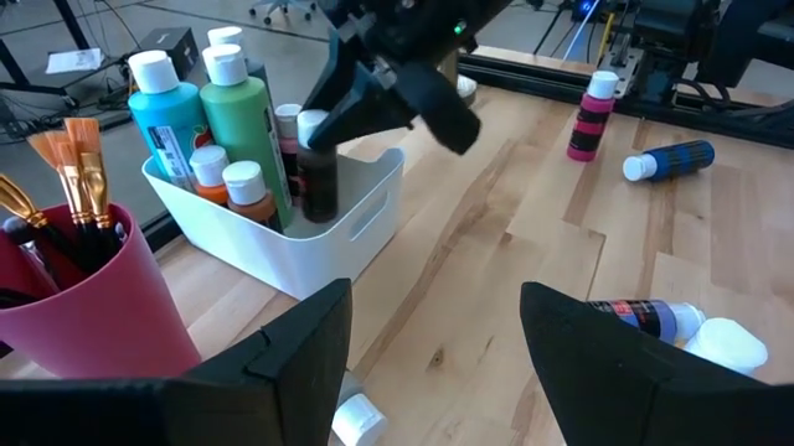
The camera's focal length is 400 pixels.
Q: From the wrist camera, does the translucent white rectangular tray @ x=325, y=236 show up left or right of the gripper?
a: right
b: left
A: b
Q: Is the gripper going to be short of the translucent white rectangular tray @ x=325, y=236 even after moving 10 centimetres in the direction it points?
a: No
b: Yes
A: b
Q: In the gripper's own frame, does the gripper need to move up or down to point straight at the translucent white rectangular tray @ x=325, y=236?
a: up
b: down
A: b
